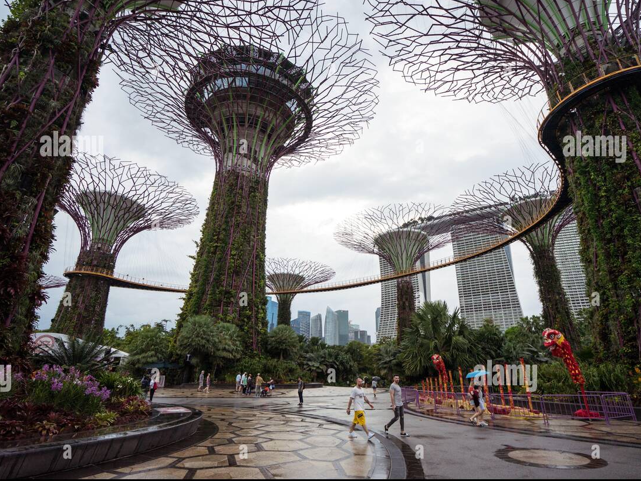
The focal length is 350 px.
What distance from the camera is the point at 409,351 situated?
20531 mm

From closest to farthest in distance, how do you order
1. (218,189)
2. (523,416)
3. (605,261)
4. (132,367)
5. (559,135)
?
(523,416), (605,261), (559,135), (132,367), (218,189)

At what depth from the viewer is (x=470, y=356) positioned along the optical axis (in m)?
18.5

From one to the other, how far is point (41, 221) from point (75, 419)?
4.27 m

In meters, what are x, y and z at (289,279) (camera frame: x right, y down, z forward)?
(-3.92, 5.15, 44.87)

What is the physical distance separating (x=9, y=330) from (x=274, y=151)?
2391 cm

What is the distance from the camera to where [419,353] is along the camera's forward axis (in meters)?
19.7

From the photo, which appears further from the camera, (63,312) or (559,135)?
(63,312)

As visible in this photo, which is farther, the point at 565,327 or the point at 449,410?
the point at 565,327

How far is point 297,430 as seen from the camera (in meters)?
7.67

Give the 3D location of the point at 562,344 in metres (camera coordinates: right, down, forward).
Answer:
(6.88, 2.96, 9.53)

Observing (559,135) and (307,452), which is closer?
(307,452)

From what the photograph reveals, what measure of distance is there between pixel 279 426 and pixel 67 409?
171 inches

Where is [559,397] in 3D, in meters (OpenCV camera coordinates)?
(7.32, 4.80, 10.21)

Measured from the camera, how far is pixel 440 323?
64.7 ft

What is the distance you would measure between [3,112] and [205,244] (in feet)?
69.3

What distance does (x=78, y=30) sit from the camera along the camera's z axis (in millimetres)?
8730

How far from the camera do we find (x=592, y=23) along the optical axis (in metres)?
14.3

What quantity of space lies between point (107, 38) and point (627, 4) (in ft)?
57.6

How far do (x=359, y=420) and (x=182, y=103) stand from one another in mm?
20185

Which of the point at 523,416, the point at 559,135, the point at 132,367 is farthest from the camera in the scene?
the point at 132,367

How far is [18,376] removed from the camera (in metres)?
5.94
